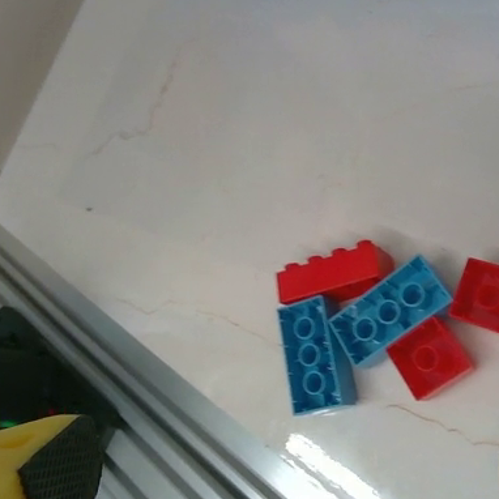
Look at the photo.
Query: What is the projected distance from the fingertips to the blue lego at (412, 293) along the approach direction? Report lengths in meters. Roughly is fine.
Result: approximately 0.17 meters
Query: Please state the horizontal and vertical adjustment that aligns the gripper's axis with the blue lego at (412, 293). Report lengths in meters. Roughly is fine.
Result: 0.06 meters right, 0.07 meters down
